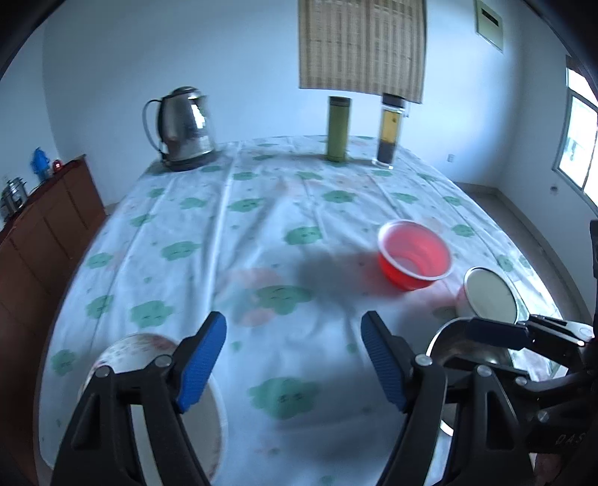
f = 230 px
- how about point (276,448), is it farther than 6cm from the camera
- yes
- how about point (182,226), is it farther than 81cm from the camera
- no
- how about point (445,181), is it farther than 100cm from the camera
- no
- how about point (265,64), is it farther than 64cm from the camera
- yes
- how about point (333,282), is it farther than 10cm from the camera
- yes
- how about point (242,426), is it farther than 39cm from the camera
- no
